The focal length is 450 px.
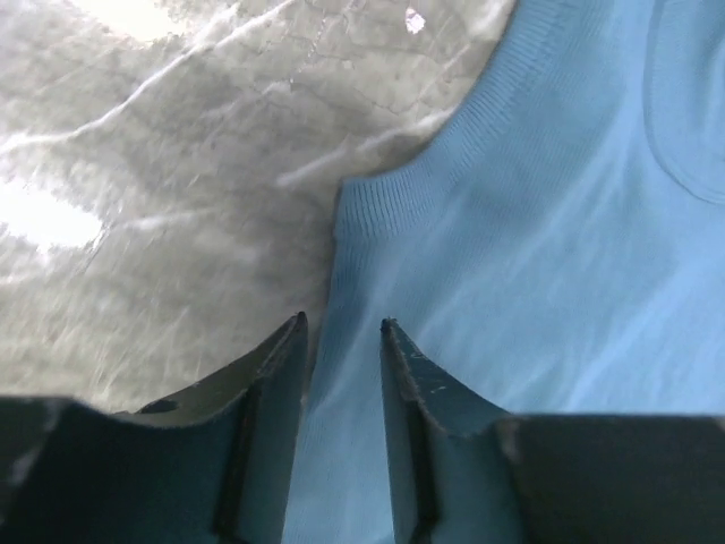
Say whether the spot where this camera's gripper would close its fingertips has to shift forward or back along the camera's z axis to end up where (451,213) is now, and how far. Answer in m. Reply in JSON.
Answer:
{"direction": "forward", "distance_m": 0.019}

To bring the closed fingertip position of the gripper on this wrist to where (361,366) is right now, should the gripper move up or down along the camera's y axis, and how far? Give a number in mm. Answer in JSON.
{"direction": "down", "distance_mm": 19}

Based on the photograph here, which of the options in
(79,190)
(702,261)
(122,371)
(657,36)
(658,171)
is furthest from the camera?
(702,261)

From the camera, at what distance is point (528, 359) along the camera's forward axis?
0.691 ft

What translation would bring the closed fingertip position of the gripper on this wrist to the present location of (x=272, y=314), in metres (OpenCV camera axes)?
(-0.026, -0.003, 0.010)

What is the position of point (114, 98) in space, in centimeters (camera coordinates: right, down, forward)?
(-6.7, -4.8, 11.9)

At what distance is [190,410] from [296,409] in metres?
0.063

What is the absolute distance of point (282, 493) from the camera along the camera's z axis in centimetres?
11.5

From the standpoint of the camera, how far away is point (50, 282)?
0.130 meters

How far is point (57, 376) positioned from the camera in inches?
5.55

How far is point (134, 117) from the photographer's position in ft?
0.400

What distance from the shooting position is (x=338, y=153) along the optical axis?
0.146 metres

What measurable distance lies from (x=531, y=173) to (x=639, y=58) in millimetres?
60

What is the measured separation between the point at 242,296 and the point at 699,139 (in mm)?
211

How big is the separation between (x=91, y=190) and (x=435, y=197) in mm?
111

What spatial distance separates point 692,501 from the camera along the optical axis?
0.030 meters

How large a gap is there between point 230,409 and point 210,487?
0.014m

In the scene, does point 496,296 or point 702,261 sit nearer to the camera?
point 496,296

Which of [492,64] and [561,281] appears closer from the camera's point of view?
[492,64]

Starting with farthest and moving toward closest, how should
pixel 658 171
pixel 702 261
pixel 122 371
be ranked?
pixel 702 261 → pixel 658 171 → pixel 122 371

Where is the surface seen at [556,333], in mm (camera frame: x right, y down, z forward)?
(94, 28, 212)

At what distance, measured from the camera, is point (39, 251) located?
0.126 meters

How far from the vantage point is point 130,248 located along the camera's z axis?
13.4 centimetres

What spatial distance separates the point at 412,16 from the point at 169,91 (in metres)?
0.077

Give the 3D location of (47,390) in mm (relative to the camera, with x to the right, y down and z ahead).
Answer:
(-101, 37, 141)

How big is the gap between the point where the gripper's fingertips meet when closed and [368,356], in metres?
0.032

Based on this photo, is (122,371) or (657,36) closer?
(122,371)
